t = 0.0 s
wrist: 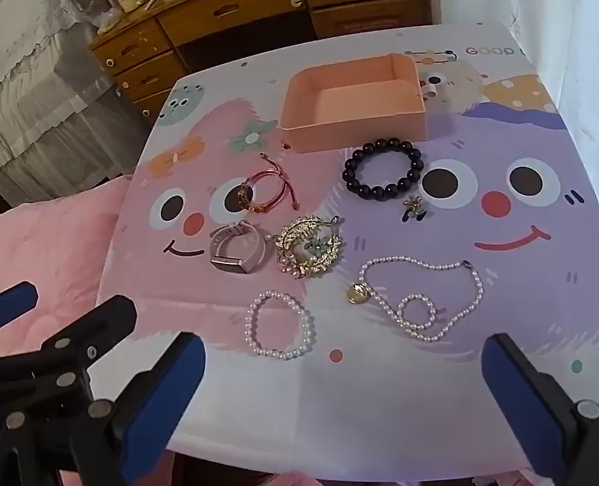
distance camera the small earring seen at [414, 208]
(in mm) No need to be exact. ~343mm.
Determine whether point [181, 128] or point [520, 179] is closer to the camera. Point [520, 179].
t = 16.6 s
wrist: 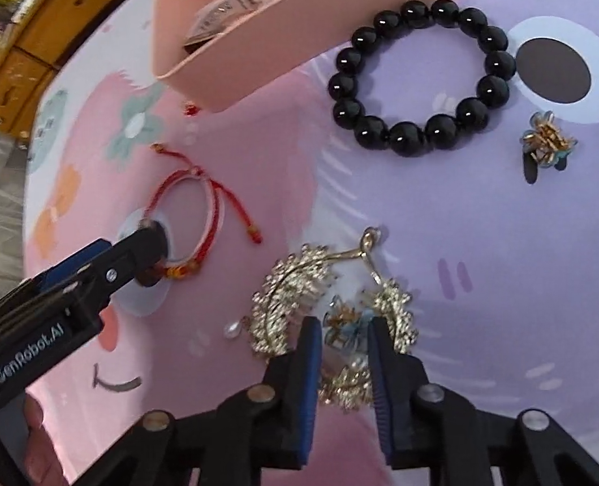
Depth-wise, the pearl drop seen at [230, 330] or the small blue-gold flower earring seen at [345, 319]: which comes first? The small blue-gold flower earring.
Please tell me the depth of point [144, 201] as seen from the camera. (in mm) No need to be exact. ~210mm.
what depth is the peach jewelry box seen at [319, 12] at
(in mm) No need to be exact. ~140mm.
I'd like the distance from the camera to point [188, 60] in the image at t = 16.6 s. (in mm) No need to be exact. ~147mm.
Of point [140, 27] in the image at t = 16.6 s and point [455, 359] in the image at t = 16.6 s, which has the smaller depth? Point [455, 359] in the image at t = 16.6 s.
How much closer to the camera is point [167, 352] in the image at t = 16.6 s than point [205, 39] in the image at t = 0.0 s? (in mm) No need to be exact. 904mm.
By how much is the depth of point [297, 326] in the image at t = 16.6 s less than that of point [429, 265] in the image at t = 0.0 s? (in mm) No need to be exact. 167mm.
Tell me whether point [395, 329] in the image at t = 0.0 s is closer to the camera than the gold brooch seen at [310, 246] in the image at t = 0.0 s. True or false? True.
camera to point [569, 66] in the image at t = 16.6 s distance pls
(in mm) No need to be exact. ~110mm.
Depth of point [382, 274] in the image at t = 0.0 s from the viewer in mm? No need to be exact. ~330mm.
